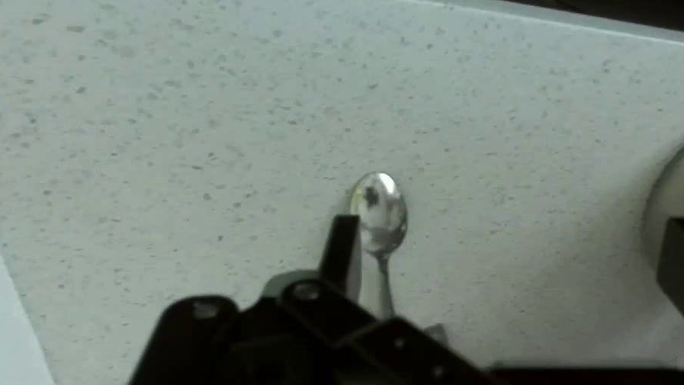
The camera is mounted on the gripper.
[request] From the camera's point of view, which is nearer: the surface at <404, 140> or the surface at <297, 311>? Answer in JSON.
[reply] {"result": "surface at <297, 311>"}
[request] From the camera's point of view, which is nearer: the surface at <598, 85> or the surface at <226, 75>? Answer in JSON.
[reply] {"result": "surface at <226, 75>"}
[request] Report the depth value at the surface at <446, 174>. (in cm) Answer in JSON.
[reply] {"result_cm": 32.6}
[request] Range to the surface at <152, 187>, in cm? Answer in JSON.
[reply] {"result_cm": 28.3}
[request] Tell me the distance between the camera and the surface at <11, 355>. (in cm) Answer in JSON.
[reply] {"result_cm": 31.6}
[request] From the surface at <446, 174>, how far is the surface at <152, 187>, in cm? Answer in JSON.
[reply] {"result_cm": 15.9}
